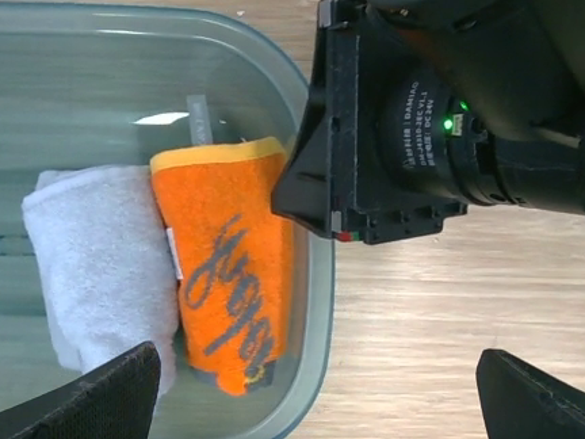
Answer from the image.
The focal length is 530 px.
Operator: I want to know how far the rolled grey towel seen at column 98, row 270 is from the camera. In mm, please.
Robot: Looks like 298 millimeters.
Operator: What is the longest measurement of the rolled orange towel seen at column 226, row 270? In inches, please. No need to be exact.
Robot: It's about 6 inches long.
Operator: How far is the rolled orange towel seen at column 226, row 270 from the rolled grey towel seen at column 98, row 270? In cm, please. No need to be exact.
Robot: I get 7 centimeters.
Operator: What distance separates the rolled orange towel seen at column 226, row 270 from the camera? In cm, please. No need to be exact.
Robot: Its depth is about 30 centimeters.
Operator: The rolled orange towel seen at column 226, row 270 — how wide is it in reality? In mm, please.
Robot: roughly 66 millimeters
